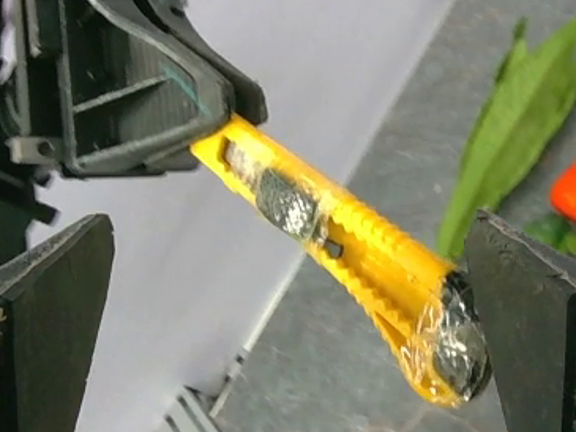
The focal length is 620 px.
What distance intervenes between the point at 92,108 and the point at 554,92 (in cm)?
49.6

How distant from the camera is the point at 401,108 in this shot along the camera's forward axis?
31.84 inches

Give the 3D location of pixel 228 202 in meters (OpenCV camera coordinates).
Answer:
(-0.079, -0.019, 0.823)

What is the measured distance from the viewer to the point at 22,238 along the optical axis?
1.080ft

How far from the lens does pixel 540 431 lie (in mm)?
112

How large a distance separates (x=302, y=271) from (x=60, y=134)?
1.872 ft

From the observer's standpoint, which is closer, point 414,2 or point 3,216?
point 3,216

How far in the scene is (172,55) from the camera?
0.210 meters

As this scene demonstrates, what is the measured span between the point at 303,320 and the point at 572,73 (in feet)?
1.338

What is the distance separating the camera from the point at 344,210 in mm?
162

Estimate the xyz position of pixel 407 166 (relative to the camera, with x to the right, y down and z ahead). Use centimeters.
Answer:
(14.6, -6.1, 74.6)

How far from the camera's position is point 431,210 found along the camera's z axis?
68.5 centimetres

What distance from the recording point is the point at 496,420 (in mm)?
528

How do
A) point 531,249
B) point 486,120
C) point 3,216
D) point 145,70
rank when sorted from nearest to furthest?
1. point 531,249
2. point 145,70
3. point 3,216
4. point 486,120

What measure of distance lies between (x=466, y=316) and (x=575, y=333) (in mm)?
45

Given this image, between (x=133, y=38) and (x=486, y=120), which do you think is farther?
(x=486, y=120)

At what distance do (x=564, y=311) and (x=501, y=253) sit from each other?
30mm

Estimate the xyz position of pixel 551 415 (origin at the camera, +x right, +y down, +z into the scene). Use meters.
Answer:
(0.044, 0.033, 0.106)

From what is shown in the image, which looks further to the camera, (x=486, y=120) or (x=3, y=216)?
(x=486, y=120)

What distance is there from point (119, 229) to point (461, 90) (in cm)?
45.1

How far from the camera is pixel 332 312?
2.379 ft

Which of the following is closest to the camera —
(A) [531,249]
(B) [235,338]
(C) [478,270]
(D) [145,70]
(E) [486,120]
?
(A) [531,249]

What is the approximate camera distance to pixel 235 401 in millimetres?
778
